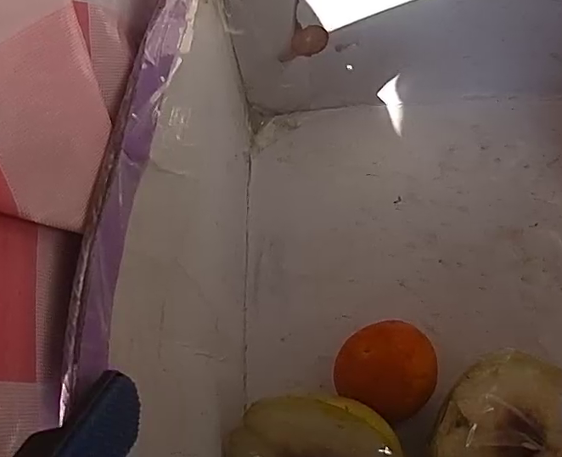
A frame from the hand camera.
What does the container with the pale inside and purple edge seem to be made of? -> It seems to be made of cardboard.
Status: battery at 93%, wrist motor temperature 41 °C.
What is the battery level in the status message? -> The battery level is 93%.
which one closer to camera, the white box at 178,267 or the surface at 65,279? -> The surface at 65,279
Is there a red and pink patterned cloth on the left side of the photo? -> Yes, there is.
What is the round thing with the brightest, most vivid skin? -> An orange or similar citrus fruit
